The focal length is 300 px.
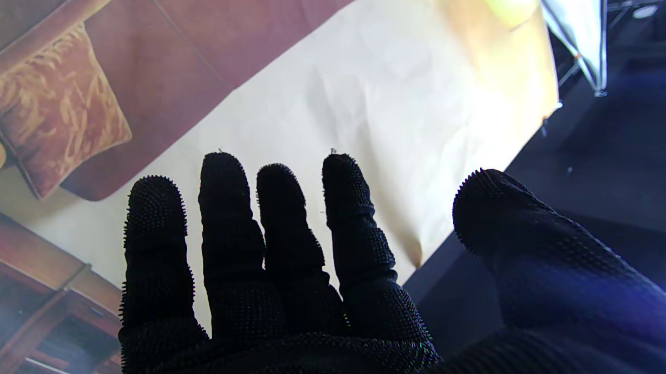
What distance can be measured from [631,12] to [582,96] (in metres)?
1.27

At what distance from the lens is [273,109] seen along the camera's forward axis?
788 millimetres

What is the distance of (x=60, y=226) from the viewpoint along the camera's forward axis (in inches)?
25.86

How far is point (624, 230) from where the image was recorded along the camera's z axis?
6.289 feet

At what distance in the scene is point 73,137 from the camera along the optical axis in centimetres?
62.0

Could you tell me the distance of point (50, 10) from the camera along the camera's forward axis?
1.747 ft

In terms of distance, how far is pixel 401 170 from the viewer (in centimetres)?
94.1

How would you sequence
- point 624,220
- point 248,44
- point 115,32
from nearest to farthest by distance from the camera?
point 115,32
point 248,44
point 624,220

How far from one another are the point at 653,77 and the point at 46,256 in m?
4.02

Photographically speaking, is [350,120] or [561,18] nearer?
[350,120]

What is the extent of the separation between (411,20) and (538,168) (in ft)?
6.85

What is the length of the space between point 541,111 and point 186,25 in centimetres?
126.4

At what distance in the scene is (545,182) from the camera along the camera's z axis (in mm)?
2290

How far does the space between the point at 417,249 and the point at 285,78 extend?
2.299 feet

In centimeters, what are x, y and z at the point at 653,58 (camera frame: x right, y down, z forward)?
(286.9, -115.0, 269.9)

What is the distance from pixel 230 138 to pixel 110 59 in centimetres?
28.8

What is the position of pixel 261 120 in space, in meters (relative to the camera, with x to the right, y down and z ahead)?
(-0.186, -0.174, 0.785)

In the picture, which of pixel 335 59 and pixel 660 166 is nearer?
pixel 335 59

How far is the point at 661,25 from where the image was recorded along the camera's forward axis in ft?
9.26

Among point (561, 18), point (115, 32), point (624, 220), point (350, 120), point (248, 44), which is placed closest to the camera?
point (115, 32)

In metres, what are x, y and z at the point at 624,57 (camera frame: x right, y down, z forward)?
(2.705, -1.200, 2.811)

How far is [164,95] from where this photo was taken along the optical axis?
0.68 metres

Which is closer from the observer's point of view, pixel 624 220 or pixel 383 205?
pixel 383 205
